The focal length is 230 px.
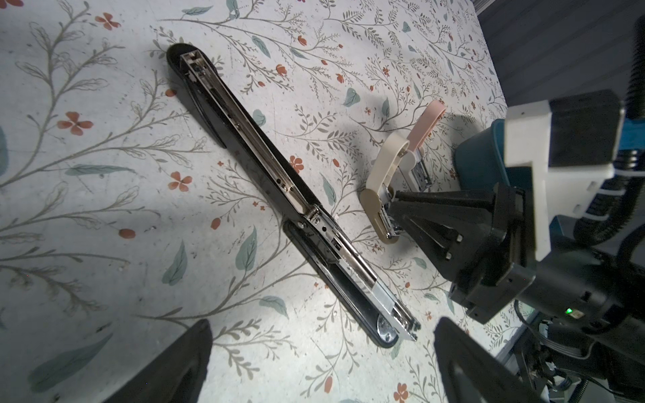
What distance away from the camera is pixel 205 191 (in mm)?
166

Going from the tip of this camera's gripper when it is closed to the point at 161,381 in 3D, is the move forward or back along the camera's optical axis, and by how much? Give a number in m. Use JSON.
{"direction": "back", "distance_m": 0.029}

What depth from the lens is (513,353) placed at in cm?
33.9

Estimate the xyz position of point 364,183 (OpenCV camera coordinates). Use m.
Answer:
(0.047, -0.019, 0.255)

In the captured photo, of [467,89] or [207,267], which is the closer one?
[207,267]

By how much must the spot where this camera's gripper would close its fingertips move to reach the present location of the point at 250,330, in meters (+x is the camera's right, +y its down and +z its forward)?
(-0.051, 0.035, 0.068)

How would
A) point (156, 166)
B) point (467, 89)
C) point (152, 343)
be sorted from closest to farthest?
1. point (152, 343)
2. point (156, 166)
3. point (467, 89)

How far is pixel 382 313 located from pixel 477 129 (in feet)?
1.419

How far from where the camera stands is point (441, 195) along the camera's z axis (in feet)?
0.674

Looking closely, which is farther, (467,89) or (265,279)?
(467,89)

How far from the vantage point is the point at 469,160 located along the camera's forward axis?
345 millimetres

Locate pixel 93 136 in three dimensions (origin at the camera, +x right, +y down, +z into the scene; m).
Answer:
(-0.142, -0.037, 0.140)

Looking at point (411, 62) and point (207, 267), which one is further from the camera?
point (411, 62)

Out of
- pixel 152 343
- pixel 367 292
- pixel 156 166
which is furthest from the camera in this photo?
pixel 367 292

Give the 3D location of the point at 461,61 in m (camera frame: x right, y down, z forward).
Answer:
(0.300, -0.282, 0.489)

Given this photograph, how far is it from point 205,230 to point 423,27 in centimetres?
49.8

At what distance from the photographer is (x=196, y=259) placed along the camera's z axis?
154 millimetres

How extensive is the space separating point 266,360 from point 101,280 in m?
0.112

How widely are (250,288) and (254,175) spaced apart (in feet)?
0.272

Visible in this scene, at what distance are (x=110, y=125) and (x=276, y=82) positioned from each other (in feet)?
0.441

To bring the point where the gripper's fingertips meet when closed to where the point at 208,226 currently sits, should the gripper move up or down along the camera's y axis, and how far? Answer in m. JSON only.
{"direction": "up", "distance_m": 0.034}

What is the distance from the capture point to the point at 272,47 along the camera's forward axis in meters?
0.228

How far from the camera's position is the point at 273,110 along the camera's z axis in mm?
212

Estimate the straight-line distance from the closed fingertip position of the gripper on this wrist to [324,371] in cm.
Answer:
11.8

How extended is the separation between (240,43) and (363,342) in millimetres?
282

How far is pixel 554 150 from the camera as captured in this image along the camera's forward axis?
0.127 metres

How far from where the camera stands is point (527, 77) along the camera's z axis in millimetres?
602
